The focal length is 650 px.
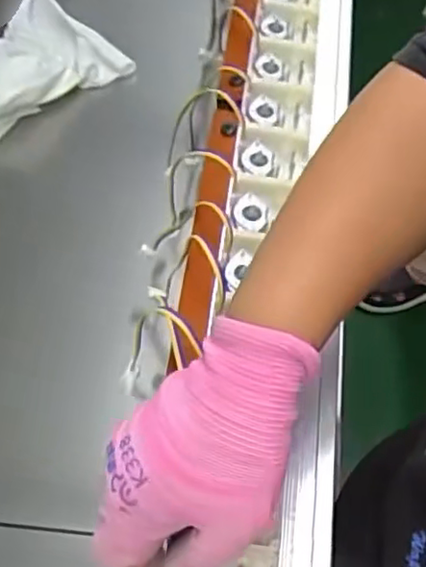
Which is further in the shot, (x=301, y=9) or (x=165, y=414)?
(x=301, y=9)

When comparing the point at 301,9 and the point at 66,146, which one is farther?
the point at 66,146

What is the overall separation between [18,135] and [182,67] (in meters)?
0.40

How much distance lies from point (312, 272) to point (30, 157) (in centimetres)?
55.1

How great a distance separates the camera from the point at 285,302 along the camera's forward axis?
0.30m

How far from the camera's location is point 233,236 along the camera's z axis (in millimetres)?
431

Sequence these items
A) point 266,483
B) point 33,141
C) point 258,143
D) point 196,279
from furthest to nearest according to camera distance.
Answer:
point 33,141, point 258,143, point 196,279, point 266,483

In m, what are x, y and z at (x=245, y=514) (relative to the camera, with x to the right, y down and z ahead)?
(0.013, 0.094, 0.255)

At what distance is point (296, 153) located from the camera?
476 mm

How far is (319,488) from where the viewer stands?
33.6 centimetres

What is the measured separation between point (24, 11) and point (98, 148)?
212 mm

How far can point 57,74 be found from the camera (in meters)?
0.71

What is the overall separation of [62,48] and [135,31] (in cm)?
26.0

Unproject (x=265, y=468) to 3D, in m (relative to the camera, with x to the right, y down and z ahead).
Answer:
(0.022, 0.076, 0.257)

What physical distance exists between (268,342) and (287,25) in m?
0.38

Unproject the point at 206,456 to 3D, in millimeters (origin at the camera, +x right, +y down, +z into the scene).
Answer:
(-3, 71, 258)

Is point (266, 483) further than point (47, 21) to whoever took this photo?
No

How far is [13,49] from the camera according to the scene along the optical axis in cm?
71.3

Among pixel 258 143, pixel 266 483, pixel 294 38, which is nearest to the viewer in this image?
pixel 266 483

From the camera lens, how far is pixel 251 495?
0.25 metres

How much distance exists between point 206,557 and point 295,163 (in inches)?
11.54

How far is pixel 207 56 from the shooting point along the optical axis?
679 mm

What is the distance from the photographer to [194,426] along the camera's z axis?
0.864 ft
